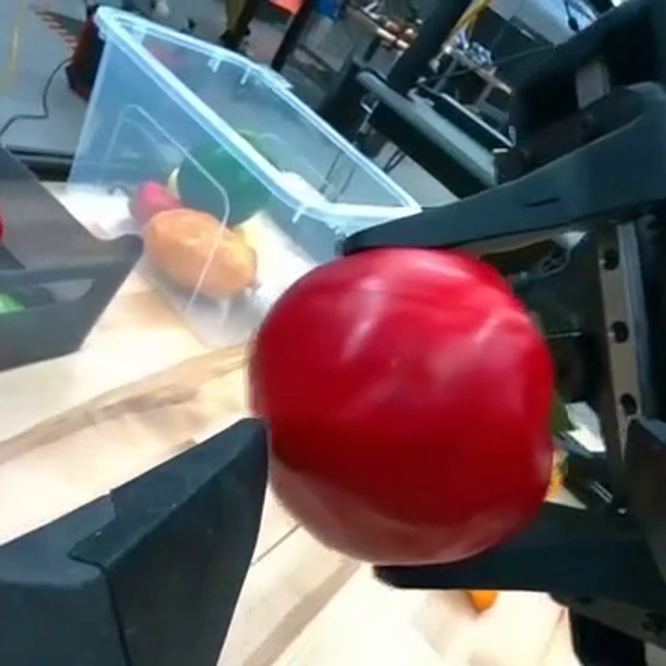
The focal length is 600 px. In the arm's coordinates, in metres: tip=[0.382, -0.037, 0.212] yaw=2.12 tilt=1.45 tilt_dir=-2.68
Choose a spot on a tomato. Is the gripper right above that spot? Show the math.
Tomato: at (400, 417)
Spot straight below the gripper: (451, 443)
Gap right in the image ≈ -0.014 m
Gap up in the image ≈ -0.006 m, after correcting for the viewing angle (in raw pixels, the point is above the landing spot)
Image right, in the arm's axes = (cos(yaw), sin(yaw)) = (cos(2.12), sin(2.12)) = (-0.522, 0.853)
Image up, in the arm's axes = (-sin(yaw), cos(yaw)) = (-0.853, -0.522)
Move = gap right × image right + gap up × image up = -0.014 × (-0.522, 0.853) + (-0.006) × (-0.853, -0.522) = (0.012, -0.009) m
Goal = tip + move = (0.382, -0.037) + (0.012, -0.009) = (0.394, -0.046) m
Distance to move = √(0.012² + (-0.009)²) = 0.015 m
Lined up (within 0.02 m)? 0.015 < 0.02, so yes
